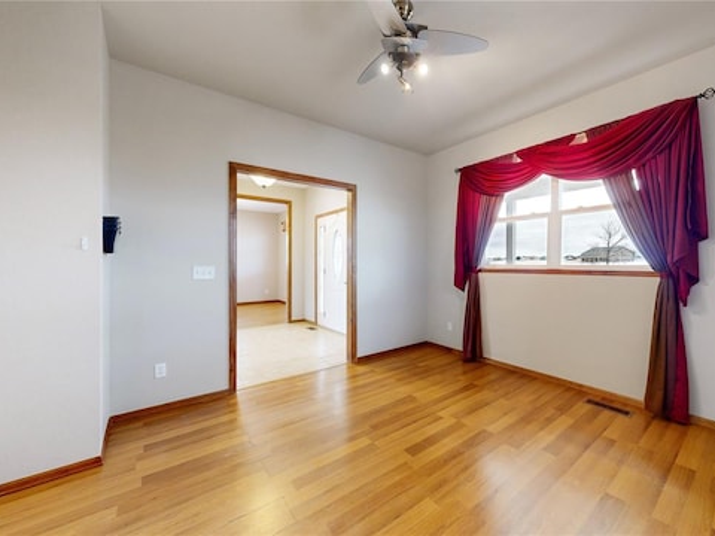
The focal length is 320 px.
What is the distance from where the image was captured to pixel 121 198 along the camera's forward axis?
2721 mm

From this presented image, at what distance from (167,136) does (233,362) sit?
1.98m

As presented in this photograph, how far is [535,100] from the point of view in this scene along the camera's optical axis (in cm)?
276

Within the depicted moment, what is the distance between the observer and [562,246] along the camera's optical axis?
9.46 ft

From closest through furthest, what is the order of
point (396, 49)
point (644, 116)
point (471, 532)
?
point (471, 532), point (396, 49), point (644, 116)

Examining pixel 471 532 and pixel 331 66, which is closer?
pixel 471 532

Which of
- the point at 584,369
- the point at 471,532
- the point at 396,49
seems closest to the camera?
the point at 471,532

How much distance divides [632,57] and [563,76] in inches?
17.8

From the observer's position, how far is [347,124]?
11.7ft

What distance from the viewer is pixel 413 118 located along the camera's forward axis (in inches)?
130

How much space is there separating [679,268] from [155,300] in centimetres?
400

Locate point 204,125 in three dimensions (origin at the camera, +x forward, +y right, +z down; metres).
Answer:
(3.01, -1.26, -1.23)

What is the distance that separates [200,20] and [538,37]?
2.15m

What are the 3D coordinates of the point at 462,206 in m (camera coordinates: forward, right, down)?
(3.78, 1.31, -0.75)

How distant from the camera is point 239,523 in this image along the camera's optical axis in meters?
1.61

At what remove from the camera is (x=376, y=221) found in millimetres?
4043

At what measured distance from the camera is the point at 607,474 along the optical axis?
165cm

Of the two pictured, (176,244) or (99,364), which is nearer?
(99,364)

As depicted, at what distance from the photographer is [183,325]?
296 cm

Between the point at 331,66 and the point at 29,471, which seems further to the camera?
the point at 331,66

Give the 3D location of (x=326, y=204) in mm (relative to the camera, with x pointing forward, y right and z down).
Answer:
(5746, -446, -1102)

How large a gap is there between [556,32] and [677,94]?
3.75 feet

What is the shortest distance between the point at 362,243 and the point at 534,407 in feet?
8.10
